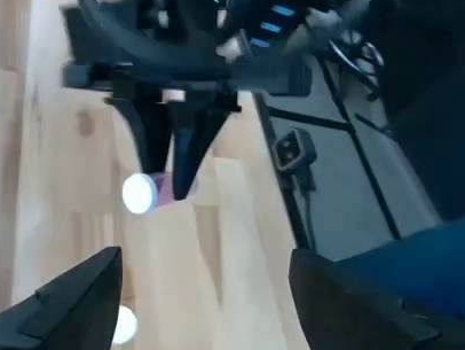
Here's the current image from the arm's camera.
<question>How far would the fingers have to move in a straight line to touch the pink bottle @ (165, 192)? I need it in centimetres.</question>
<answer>17.4</answer>
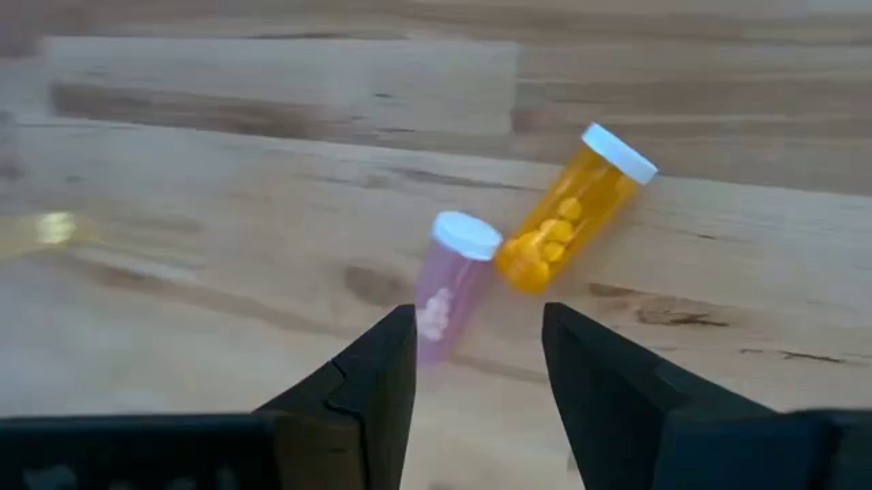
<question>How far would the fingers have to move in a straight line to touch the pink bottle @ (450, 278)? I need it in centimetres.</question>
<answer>8.7</answer>
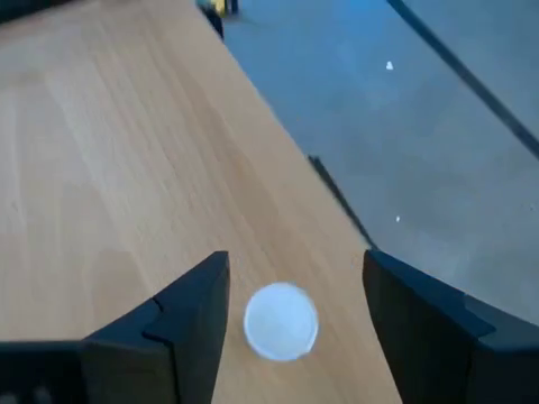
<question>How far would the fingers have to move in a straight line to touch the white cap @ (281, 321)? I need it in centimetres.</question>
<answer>3.0</answer>
